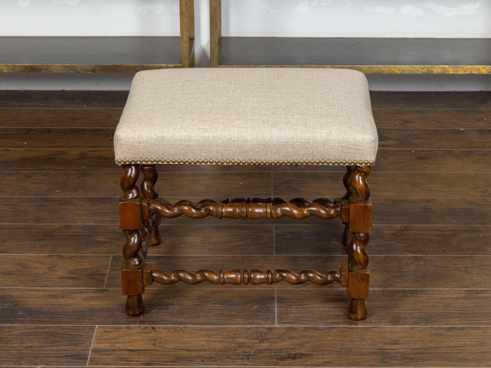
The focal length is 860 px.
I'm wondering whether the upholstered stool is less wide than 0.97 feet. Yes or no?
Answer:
no
